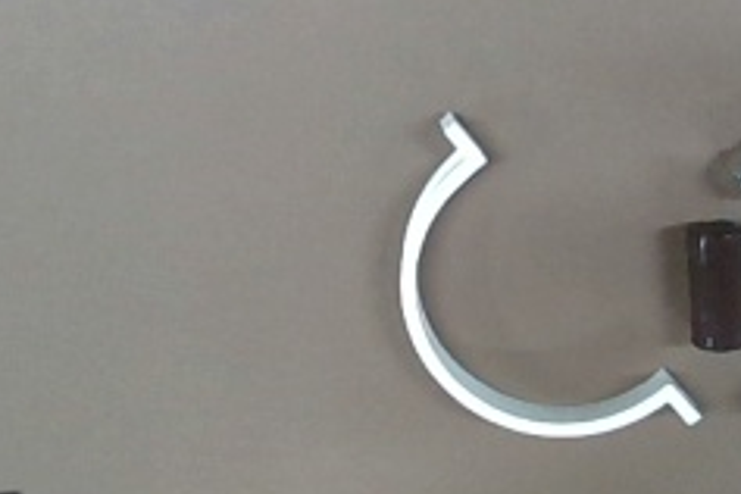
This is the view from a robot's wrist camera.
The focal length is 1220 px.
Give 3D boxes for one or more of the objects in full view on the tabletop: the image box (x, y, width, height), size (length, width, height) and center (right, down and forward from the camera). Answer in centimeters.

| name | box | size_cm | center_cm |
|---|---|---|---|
| white curved plastic part | [400, 113, 303, 325] | [19.6, 9.3, 2.2] | [7.0, 3.5, 62.0] |

